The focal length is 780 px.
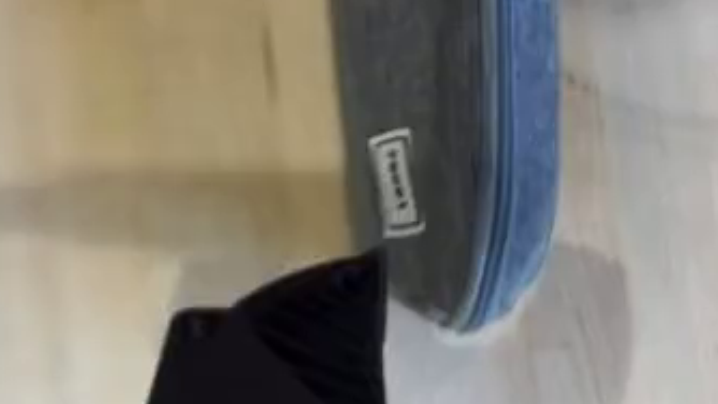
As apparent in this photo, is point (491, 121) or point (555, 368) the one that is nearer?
point (491, 121)

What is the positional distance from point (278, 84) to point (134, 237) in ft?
0.265

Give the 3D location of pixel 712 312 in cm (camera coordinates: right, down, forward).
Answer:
(15.3, 4.8, 33.0)

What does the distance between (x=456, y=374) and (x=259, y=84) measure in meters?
0.140

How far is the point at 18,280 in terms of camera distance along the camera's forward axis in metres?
0.296

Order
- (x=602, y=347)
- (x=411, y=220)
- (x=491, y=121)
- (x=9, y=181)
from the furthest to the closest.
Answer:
(x=602, y=347)
(x=9, y=181)
(x=411, y=220)
(x=491, y=121)

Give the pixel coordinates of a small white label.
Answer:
(398, 183)

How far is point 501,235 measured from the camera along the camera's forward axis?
0.730 ft

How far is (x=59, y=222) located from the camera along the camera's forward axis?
29.9 centimetres

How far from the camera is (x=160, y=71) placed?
30.6cm

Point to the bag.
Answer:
(443, 80)

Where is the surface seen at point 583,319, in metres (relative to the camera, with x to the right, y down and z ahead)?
(0.094, 0.049, 0.322)

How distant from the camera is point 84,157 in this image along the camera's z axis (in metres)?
0.301

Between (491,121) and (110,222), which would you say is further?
(110,222)

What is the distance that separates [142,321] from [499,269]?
0.478 ft

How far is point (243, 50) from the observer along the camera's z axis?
0.311m

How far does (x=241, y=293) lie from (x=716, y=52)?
227 mm

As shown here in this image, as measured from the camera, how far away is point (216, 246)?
1.001 feet

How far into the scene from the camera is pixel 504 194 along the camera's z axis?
219mm
